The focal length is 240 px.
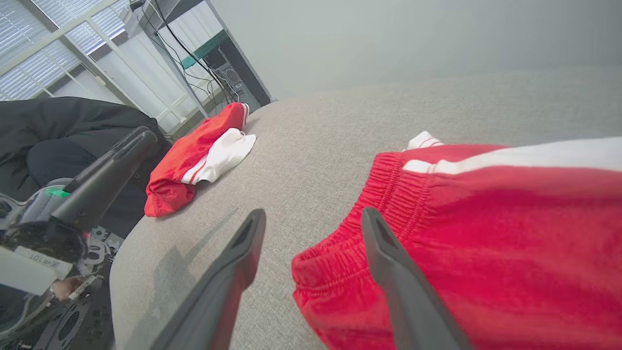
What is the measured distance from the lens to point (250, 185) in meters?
0.31

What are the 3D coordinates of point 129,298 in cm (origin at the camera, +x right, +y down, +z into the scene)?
(-21.0, 14.4, 27.3)

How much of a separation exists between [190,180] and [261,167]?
10.4 cm

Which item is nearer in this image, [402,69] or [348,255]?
[348,255]

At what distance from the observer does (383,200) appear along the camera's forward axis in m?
0.16

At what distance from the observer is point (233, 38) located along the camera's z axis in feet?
2.73

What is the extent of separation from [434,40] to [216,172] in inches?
19.12

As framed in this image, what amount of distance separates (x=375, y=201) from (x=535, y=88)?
0.20 meters

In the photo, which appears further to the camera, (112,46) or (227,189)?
(112,46)

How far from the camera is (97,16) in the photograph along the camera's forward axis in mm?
2312

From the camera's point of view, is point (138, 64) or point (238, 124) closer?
point (238, 124)

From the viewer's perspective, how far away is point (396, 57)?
553mm

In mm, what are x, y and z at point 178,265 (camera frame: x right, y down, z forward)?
(-146, 100, 266)

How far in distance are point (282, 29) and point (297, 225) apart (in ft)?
2.19

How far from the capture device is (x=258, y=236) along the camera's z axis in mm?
95

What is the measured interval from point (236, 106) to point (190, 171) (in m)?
0.16

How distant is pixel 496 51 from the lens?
413 millimetres

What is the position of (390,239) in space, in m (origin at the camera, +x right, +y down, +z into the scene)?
(0.030, 0.025, 0.091)

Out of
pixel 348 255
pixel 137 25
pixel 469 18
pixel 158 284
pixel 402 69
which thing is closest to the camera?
pixel 348 255

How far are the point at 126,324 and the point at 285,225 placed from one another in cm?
20.6

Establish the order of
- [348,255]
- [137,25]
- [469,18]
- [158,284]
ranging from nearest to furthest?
[348,255]
[158,284]
[469,18]
[137,25]

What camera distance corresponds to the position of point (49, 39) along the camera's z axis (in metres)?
2.19

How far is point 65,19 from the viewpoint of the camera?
7.190 ft
